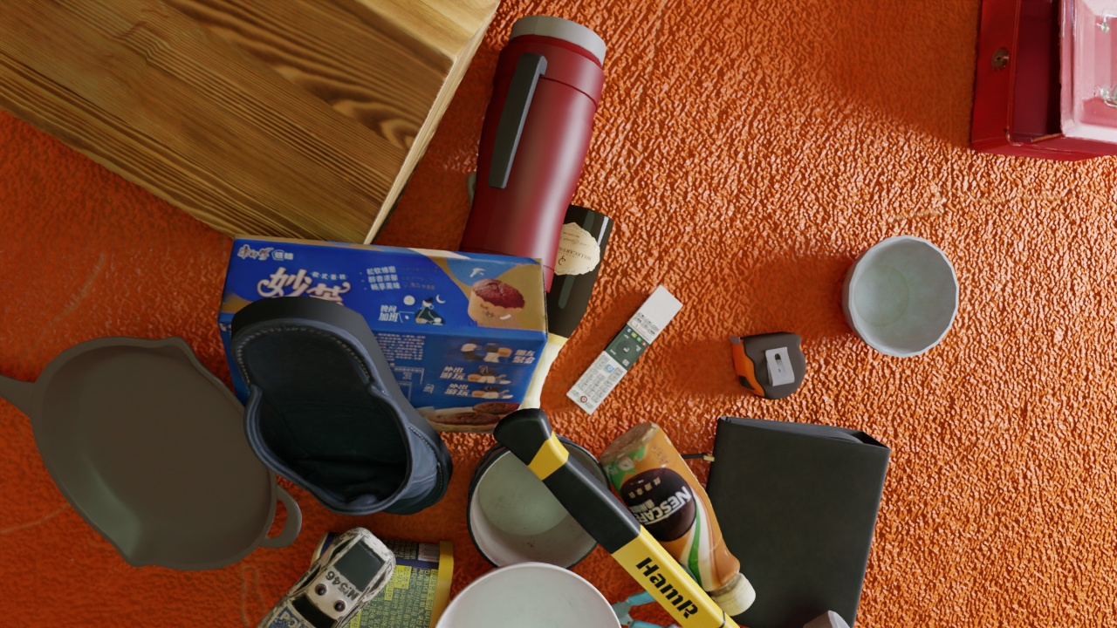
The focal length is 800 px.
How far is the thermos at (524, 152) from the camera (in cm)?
61.0
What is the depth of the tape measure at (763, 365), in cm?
69.6
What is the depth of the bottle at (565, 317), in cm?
65.6
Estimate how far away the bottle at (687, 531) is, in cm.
65.1
